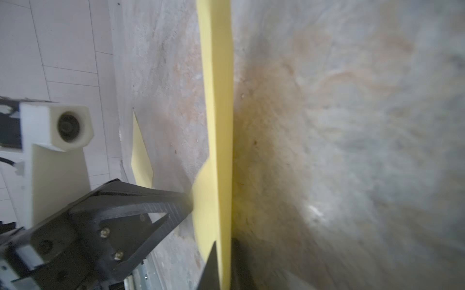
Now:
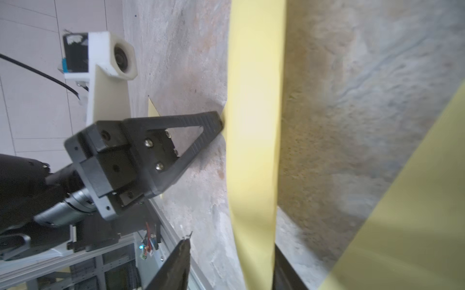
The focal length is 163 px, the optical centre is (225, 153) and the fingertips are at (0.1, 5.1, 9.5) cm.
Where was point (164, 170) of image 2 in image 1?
[123, 260]
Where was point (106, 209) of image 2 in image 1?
out of view
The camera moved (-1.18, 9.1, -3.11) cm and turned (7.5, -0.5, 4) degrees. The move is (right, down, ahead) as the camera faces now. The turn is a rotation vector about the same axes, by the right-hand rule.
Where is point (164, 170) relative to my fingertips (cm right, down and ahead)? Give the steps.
Same point in image 1: (123, 260)
Lens distortion: small
Corrected for the turn = (123, 260) rotated by (-7.5, 0.5, -4) degrees = (123, 301)
Disparity in y = 301 - 170 = 131 px
Pixels from centre = 301 - 153 = 148 px
Depth = (focal length * move down - pixels from centre * move ahead) / disparity = (163 * 9.1 - 148 * (-3.11)) / 131 = (1483.3 - (-460.28)) / 131 = 1943.58 / 131 = 14.8 cm
Right of the camera = (x - centre x) * depth / focal length = (164 - 225) * 14.8 / 163 = -5.5 cm
Down from the camera = (y - centre y) * depth / focal length = (170 - 153) * 14.8 / 163 = 1.5 cm
From the fingertips = (right, down, depth) - fingertips = (-5.5, 1.5, 14.8) - (0.1, 5.1, 9.5) = (-5.6, -3.6, 5.3) cm
Between the fingers? no
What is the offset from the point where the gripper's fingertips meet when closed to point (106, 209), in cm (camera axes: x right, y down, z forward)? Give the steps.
Same point in image 1: out of view, so can't triangulate
Estimated depth ≈ 12.5 cm
Right of the camera ≈ -9.1 cm
Down from the camera ≈ 4.0 cm
From the fingertips = (right, down, depth) - fingertips = (-9.1, 4.0, 12.5) - (0.1, 5.1, 9.5) = (-9.2, -1.1, 3.0) cm
Between the fingers? no
